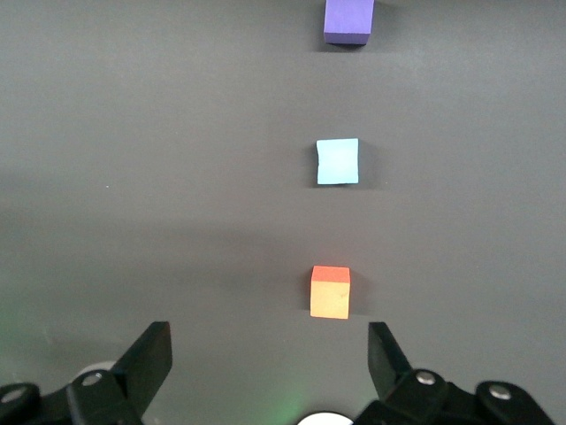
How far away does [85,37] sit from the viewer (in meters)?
0.56

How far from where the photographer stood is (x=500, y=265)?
0.54m

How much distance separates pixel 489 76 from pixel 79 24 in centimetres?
64.2

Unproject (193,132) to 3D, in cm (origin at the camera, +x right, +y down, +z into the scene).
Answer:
(-15.3, -13.5, 56.8)

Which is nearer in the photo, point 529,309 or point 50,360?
point 529,309

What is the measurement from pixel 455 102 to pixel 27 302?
88.4cm

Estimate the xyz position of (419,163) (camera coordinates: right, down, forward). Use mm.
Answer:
(207, -78, 526)

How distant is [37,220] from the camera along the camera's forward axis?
2.151ft

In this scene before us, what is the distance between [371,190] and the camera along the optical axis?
21.54 inches

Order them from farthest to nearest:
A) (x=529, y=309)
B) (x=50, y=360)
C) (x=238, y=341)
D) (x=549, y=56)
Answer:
(x=50, y=360) > (x=238, y=341) > (x=529, y=309) > (x=549, y=56)

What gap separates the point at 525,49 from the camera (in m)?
0.47

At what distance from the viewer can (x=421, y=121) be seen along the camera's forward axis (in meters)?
0.51

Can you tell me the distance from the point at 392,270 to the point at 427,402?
500 mm

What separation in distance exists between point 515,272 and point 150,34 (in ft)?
2.28

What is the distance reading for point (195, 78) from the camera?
0.55 metres

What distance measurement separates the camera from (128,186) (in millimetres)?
610

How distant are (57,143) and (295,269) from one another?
19.08 inches

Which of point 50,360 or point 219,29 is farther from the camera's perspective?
point 50,360

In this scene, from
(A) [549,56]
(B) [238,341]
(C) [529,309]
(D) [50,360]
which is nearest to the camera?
(A) [549,56]

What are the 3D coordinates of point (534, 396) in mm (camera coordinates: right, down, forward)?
(431, 315, 587)

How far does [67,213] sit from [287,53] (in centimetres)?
49.7

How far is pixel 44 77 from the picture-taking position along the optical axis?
1.917 feet
